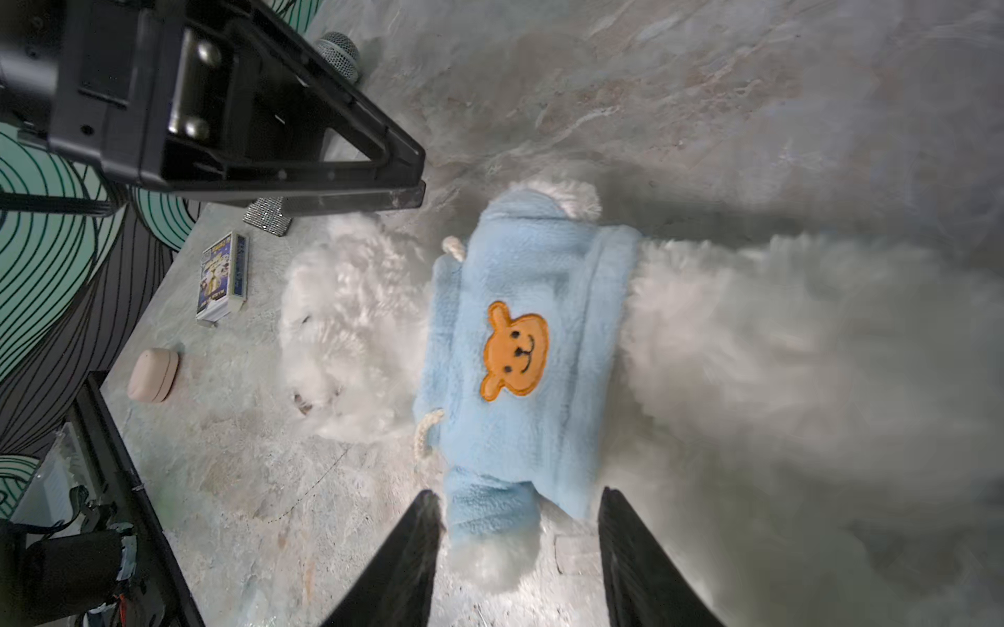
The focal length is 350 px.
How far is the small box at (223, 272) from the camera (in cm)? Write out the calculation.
Real span ≈ 9.8 cm
Edge pixels: (219, 319), (228, 233)
Span in pixels = √((228 - 219)² + (319 - 233)²) = 86 px
Depth = focal length · real span / span in pixels = 350 · 9.8 / 86 = 39.9 cm
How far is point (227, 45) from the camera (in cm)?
11.6
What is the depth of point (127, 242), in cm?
49.8
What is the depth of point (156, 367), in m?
0.41
